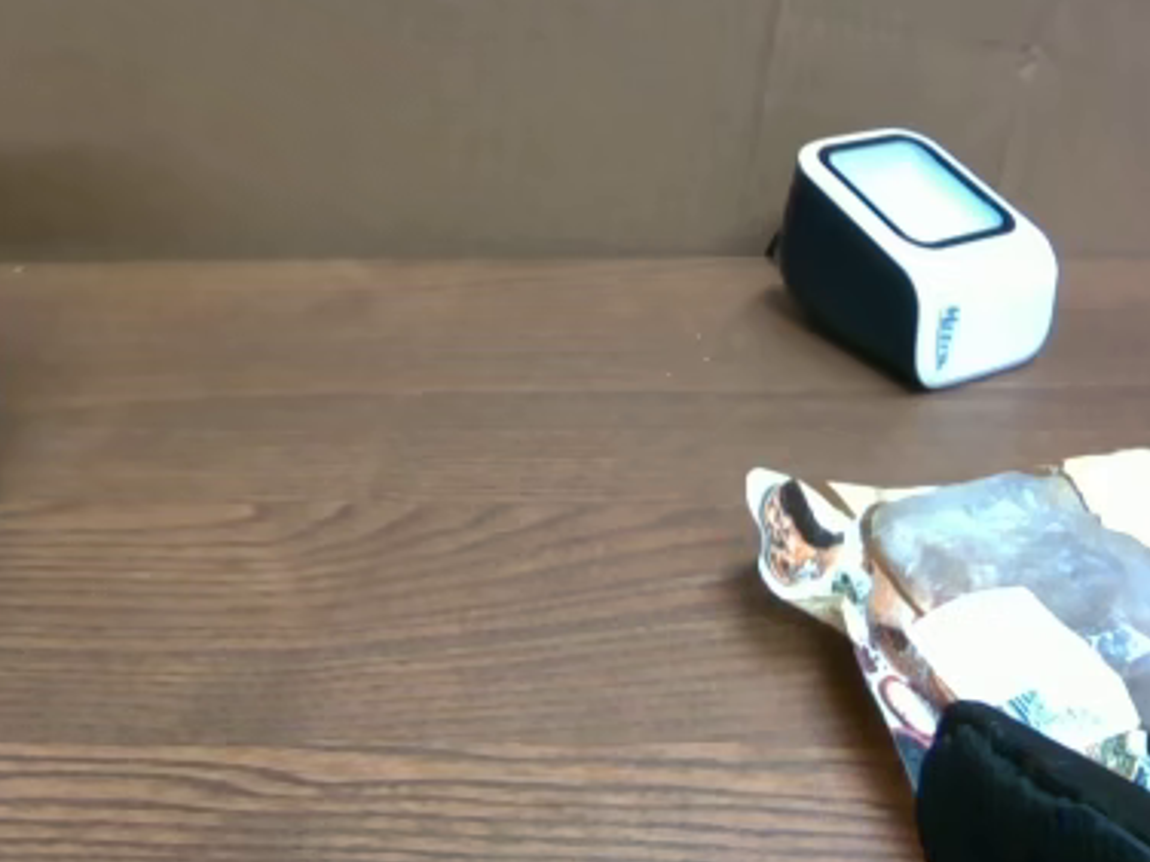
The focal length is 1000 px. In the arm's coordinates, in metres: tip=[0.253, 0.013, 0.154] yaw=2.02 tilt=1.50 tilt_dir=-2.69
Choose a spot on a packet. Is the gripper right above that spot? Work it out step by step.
Packet: pixel (1117, 594)
Going straight down, the gripper lands: below the picture
Gap right in the picture ~ 0.210 m
Gap up in the picture ~ 0.167 m
Picture right, in the arm's axes = (cos(yaw), sin(yaw)) = (cos(2.02), sin(2.02)) = (-0.434, 0.901)
Picture up, in the arm's axes = (-sin(yaw), cos(yaw)) = (-0.901, -0.434)
Move = gap right * picture right + gap up * picture up = 0.210 * (-0.434, 0.901) + 0.167 * (-0.901, -0.434) = (-0.242, 0.117) m
Goal = tip + move = (0.253, 0.013) + (-0.242, 0.117) = (0.011, 0.130) m
Length of the move = sqrt((-0.242)**2 + 0.117**2) = 0.269 m
Lined up (within 0.02 m)? 0.269 >= 0.02, so no
